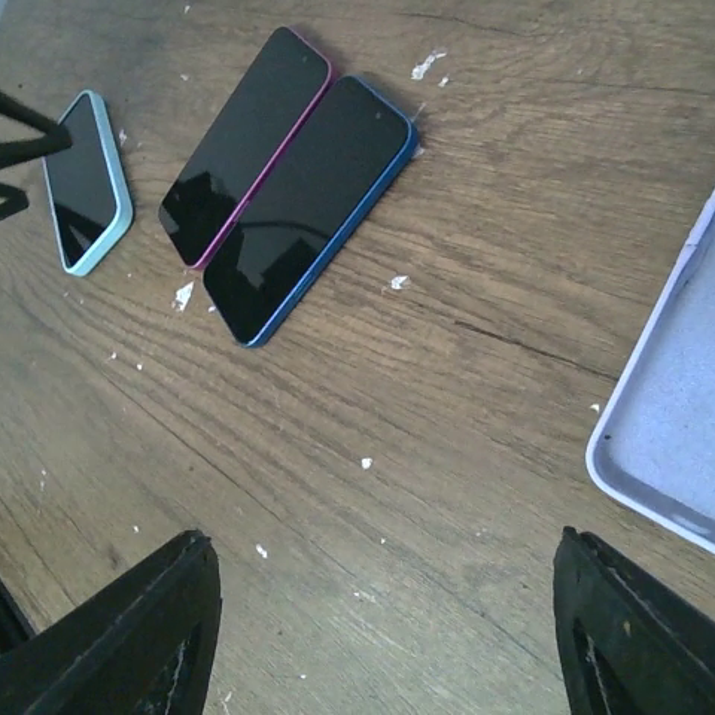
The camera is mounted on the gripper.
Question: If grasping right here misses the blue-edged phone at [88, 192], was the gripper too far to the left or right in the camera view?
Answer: Right

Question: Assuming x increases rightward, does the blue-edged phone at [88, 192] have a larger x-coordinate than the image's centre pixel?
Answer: No

